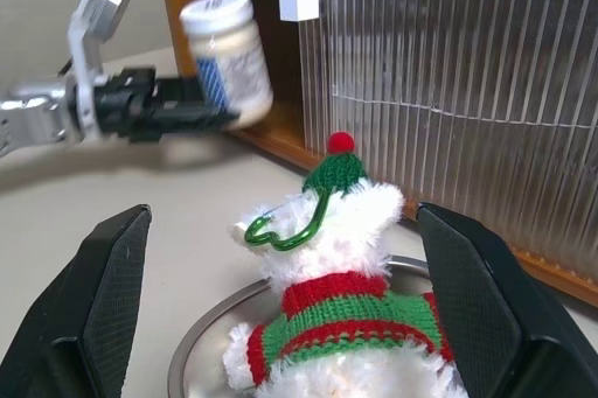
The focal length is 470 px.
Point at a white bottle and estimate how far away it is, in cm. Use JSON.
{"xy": [220, 25], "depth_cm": 34.1}
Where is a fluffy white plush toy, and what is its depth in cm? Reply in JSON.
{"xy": [354, 350], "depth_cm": 16.5}
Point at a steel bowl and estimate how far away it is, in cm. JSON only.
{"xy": [201, 395], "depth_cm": 20.5}
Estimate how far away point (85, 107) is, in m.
0.373
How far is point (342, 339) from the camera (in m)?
0.167
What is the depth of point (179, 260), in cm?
31.7
